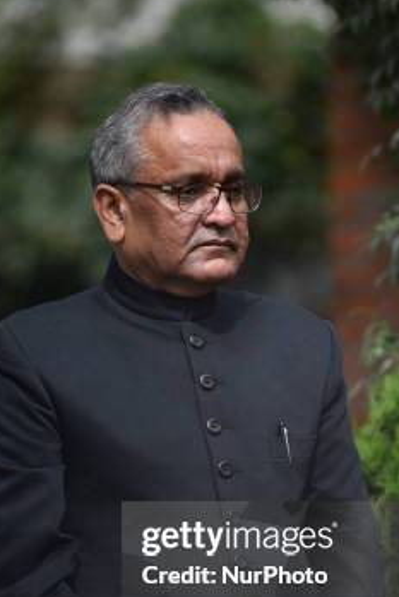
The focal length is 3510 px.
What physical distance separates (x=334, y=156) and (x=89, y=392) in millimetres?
5481

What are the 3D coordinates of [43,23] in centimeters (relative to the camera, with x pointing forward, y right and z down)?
(2140, -95, -167)

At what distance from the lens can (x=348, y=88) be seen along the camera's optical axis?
10493mm

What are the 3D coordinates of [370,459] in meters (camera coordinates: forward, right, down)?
(7.58, 0.37, 0.35)

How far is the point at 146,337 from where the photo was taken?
5.74m

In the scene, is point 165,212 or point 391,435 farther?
point 391,435

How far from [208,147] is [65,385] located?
1.45 ft

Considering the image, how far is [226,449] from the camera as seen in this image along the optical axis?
5566mm

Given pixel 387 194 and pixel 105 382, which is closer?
pixel 105 382

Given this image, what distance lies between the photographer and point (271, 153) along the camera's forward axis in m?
20.6

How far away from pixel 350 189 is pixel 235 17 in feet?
34.4

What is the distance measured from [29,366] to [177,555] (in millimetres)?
385

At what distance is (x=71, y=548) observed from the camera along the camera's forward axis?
536cm

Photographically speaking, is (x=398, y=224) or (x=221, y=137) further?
(x=398, y=224)

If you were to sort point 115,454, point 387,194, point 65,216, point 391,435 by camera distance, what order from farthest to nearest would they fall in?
1. point 65,216
2. point 387,194
3. point 391,435
4. point 115,454

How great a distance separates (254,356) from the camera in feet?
19.0

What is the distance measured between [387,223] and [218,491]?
11.4 feet

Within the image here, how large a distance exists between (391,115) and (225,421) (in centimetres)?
382

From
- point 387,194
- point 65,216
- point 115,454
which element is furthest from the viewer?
point 65,216

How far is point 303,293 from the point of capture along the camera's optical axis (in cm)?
2069

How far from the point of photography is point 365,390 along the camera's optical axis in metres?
10.3

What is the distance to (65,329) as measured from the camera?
18.7 feet

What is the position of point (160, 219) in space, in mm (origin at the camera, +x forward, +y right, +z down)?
(5590, -63, -125)
